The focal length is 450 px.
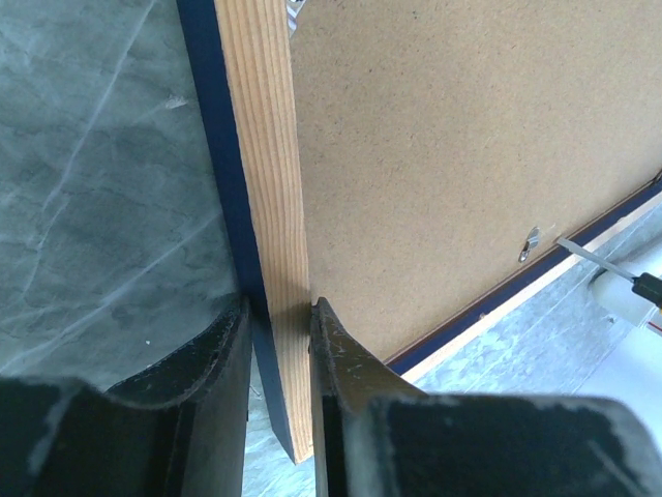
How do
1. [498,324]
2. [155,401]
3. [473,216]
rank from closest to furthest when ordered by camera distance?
[155,401] < [473,216] < [498,324]

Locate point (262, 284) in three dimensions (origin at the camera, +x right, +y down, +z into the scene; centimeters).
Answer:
(-2.0, 1.0, 12.9)

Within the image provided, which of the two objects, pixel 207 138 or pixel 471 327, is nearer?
pixel 207 138

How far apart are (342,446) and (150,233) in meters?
0.085

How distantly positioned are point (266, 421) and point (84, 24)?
6.69 inches

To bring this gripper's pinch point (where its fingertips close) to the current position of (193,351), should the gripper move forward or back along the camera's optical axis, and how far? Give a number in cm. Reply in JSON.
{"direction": "back", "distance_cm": 5.6}

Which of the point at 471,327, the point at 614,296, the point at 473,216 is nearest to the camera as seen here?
the point at 473,216

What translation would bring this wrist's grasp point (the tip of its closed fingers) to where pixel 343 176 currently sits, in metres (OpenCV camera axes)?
(0.020, -0.040, -0.012)

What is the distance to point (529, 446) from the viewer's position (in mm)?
32

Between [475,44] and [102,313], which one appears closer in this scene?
[102,313]

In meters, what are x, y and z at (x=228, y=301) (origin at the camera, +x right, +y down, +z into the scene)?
(-0.034, 0.018, 0.145)

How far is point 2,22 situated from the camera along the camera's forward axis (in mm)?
75

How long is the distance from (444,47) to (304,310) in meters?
0.090

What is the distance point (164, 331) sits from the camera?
13.5 cm

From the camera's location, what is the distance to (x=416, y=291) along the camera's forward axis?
199mm

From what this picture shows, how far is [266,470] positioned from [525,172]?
0.190 metres

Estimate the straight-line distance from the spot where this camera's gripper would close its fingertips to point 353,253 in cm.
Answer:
3.0

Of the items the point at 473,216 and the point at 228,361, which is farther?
the point at 473,216

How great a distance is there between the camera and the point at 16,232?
0.094m

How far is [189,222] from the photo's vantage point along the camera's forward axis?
12.0 centimetres

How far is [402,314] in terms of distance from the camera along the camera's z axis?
20.2 centimetres

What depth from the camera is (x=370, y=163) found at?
140 millimetres

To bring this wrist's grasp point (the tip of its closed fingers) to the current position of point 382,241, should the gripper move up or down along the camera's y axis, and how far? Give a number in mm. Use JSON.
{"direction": "up", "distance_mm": 21}

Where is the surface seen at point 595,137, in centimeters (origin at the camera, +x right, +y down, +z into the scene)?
(13.0, -5.5, 22.9)

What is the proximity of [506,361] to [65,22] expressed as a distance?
38.4 cm

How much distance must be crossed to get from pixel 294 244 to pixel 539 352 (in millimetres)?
384

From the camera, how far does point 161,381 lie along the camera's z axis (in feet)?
0.246
